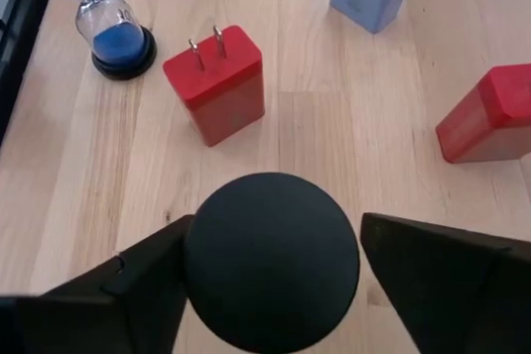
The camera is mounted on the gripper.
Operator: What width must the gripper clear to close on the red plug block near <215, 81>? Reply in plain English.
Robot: Something like 4.5 cm.
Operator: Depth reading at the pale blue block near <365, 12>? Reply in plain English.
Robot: Looks like 21.7 cm.
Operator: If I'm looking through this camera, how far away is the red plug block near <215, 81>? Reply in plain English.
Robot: Its depth is about 15.6 cm.
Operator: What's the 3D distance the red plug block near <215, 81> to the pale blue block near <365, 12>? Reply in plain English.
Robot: I'd say 13.0 cm.
